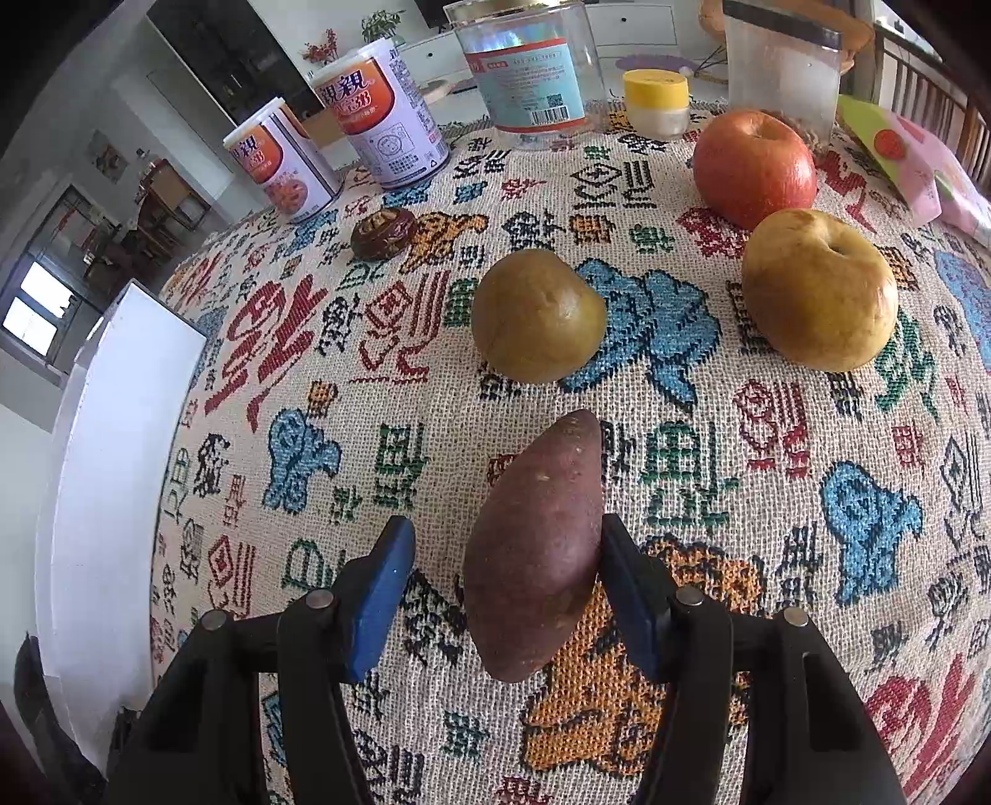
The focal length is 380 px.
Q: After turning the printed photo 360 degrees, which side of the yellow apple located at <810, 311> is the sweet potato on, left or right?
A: Left.
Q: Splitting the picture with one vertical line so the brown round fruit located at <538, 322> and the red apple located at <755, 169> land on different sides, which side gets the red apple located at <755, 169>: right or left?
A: Right.
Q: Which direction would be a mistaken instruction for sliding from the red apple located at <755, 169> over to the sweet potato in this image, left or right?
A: Right.
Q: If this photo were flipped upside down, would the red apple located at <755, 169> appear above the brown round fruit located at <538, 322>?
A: No.
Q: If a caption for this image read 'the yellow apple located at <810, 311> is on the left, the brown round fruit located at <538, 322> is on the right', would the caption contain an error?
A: Yes.
